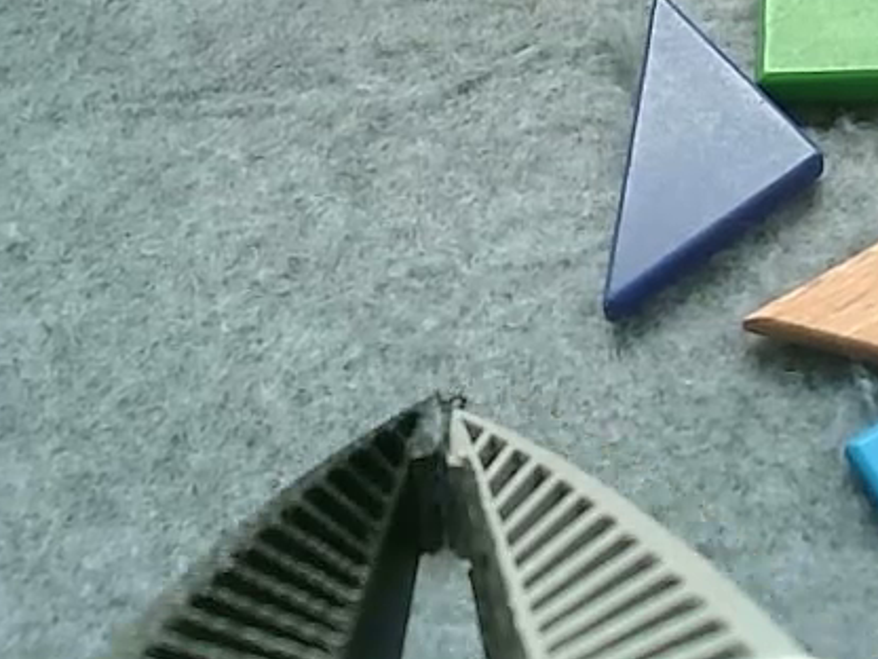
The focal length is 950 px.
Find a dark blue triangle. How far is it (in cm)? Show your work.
Pixel: (718, 157)
Opposite edges: (629, 156), (805, 186)
Apparent size = sqrt((805 - 629)**2 + (186 - 156)**2) = 179 px
Physical size ~ 3.1 cm
Distance from the camera = focal length * physical size / apparent size = 950 * 3.1 / 179 = 16.5 cm
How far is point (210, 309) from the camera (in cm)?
19.5
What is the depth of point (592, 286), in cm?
17.3
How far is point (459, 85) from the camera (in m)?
0.197
